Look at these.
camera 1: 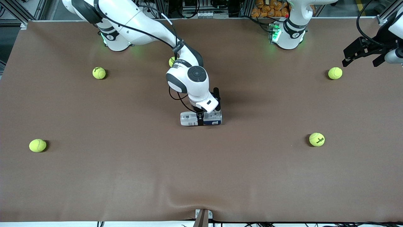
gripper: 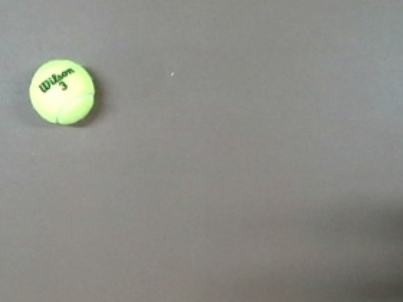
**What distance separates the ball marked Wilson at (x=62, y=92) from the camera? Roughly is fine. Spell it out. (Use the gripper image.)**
Fifty-eight centimetres.

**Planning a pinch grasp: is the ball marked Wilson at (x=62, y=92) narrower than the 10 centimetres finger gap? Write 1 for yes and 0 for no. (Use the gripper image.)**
1

